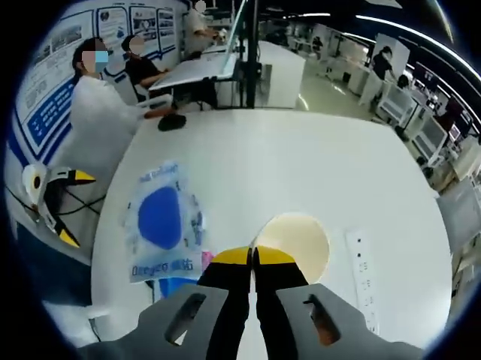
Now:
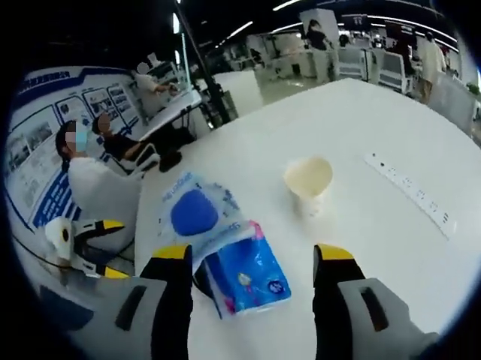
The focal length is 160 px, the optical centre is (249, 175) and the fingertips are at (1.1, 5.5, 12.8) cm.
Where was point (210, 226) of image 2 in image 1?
[170, 245]
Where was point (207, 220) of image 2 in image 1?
[169, 237]
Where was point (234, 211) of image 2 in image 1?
[195, 246]
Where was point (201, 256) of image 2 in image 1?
[151, 277]
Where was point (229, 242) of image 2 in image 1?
[178, 276]
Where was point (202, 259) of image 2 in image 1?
[152, 279]
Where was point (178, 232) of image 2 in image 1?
[141, 231]
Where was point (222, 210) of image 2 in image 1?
[185, 234]
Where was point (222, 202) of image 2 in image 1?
[190, 225]
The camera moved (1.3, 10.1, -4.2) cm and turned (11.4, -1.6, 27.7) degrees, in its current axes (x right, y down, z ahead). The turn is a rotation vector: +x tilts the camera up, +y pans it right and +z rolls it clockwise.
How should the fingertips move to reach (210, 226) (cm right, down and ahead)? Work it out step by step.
Match in image 1: (170, 245)
Lens distortion: too large to triangulate
Estimated depth ≈ 20.0 cm
Right of the camera ≈ -5.1 cm
Down from the camera ≈ 6.7 cm
From the fingertips = (right, down, depth) − fingertips = (-5.1, 6.7, 20.0) − (1.1, 5.5, 12.8) = (-6.2, 1.2, 7.2) cm
If I closed now, would that point be between the fingertips? no
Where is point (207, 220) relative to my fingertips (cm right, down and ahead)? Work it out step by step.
Match in image 1: (169, 237)
Lens distortion: too large to triangulate
Estimated depth ≈ 21.0 cm
Right of the camera ≈ -5.7 cm
Down from the camera ≈ 6.2 cm
From the fingertips = (right, down, depth) − fingertips = (-5.7, 6.2, 21.0) − (1.1, 5.5, 12.8) = (-6.8, 0.7, 8.2) cm
If I closed now, would that point be between the fingertips? no
